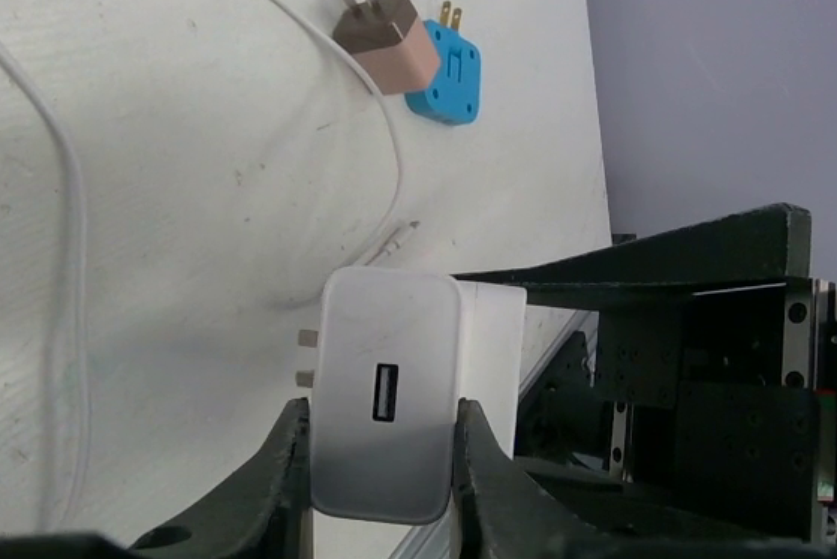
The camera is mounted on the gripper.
farther one between the white adapter seen at (384, 397) and the plug seen at (381, 30)	plug
the white adapter seen at (384, 397) maximum length (millimeters)	53
distance the plug seen at (381, 30) to the white adapter seen at (384, 397) (millimeters)	236
